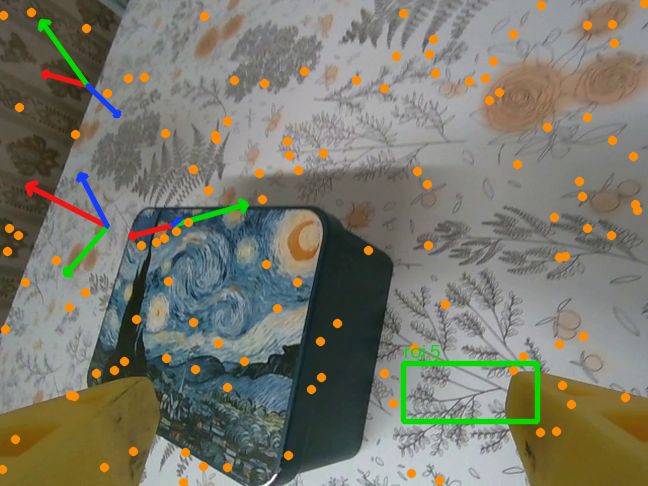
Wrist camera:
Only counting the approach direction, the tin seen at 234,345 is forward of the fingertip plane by 9 centimetres.
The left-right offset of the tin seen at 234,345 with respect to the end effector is 5 centimetres left.
